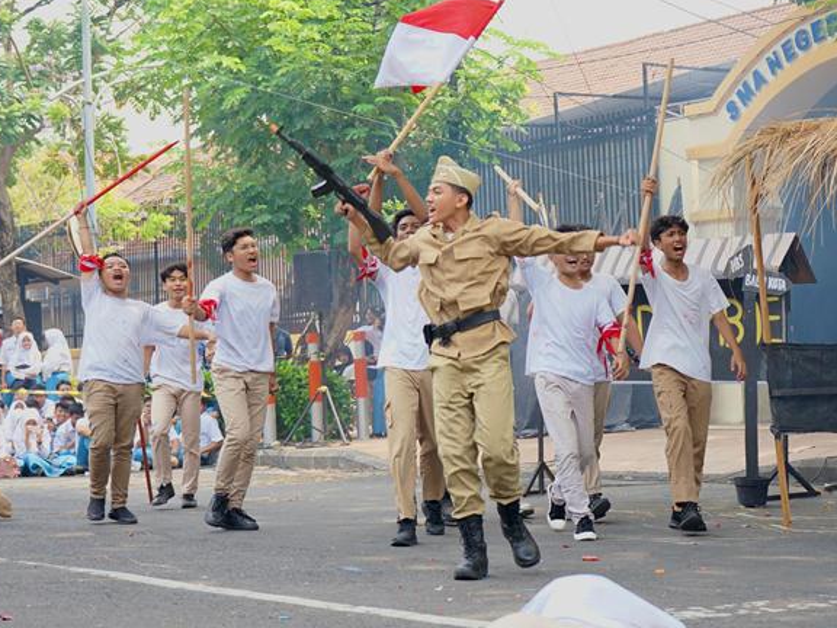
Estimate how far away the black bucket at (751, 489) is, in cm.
1218.8
